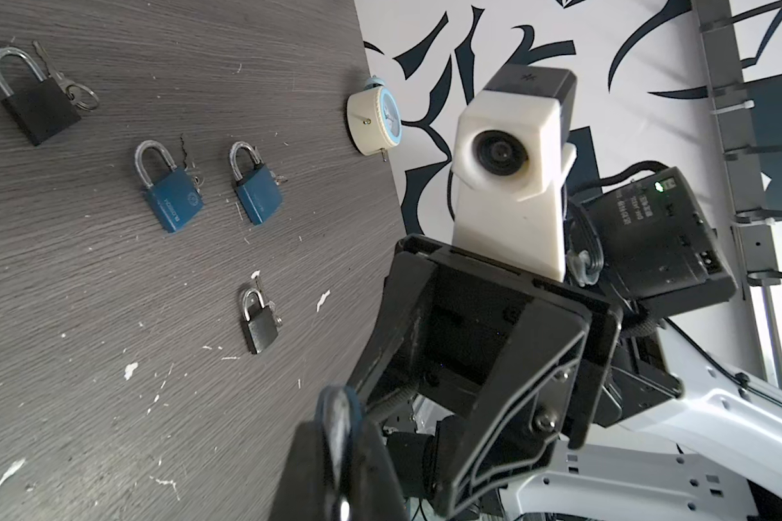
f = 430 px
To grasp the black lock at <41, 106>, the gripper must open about 3 cm.
